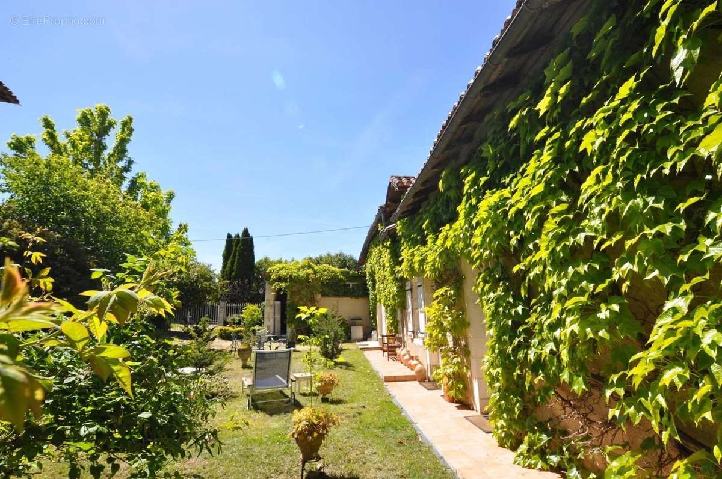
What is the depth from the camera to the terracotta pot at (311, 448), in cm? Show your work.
Opposite edges: (294, 438), (324, 438)
Actual size across the line of sight ≈ 30.6 cm
Size in the image = 324 - 294 = 30 px
Focal length ≈ 340 px
Depth = focal length · actual size / size in the image = 340 · 30.6 / 30 = 346.8 cm
